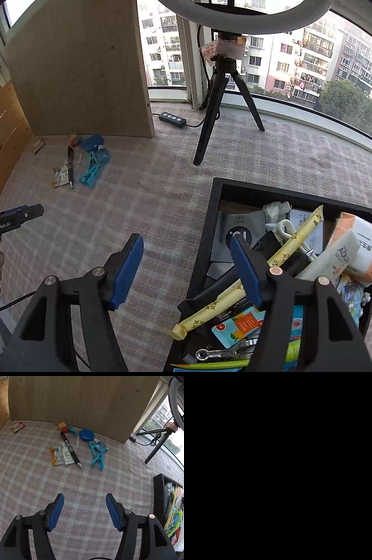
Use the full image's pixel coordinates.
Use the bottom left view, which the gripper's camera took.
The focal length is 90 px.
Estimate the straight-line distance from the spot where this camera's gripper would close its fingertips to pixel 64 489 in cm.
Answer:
8.6

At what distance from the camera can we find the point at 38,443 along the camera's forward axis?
22.5cm

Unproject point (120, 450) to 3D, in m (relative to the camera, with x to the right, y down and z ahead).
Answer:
(0.101, -0.064, 0.295)

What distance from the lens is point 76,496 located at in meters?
0.19

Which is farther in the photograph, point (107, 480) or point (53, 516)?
point (107, 480)

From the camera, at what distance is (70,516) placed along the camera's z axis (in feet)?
0.56

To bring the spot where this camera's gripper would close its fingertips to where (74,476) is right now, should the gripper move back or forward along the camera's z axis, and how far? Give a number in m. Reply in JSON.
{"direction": "forward", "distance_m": 0.084}

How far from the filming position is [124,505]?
0.706ft

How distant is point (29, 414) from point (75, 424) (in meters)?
0.21

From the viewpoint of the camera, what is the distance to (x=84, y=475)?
0.22 metres

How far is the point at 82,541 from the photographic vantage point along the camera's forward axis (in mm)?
150

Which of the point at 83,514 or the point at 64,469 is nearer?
the point at 83,514

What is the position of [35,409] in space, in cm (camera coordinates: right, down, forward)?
(-20.4, -22.7, 22.1)

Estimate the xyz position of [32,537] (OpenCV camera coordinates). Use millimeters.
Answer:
(-137, 164, 119)

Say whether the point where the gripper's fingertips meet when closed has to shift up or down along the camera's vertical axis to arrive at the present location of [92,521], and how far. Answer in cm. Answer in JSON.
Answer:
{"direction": "down", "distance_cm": 8.7}

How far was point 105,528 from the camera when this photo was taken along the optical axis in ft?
0.58

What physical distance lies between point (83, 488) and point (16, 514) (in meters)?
0.19

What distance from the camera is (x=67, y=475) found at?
0.21 metres

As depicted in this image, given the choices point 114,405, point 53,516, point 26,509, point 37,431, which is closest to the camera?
point 53,516

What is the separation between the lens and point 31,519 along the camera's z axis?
0.06 metres

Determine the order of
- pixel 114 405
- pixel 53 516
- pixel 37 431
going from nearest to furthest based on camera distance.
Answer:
1. pixel 53 516
2. pixel 114 405
3. pixel 37 431

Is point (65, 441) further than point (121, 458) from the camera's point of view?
No

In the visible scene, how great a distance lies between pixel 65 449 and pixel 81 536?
0.23 meters

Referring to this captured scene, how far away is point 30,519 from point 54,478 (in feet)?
0.48

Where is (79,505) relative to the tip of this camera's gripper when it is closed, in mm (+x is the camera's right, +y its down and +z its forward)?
(-19, 46, 59)

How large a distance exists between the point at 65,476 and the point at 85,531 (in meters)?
0.14

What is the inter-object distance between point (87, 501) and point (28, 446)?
0.24 meters
